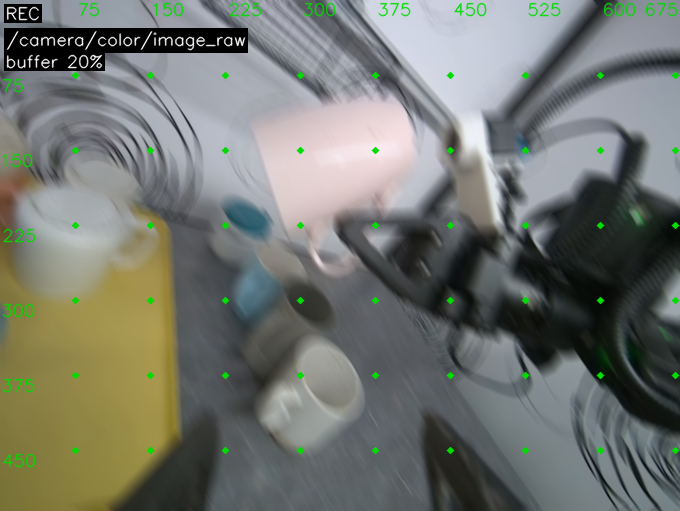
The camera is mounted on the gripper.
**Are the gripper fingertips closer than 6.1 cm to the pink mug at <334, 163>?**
No.

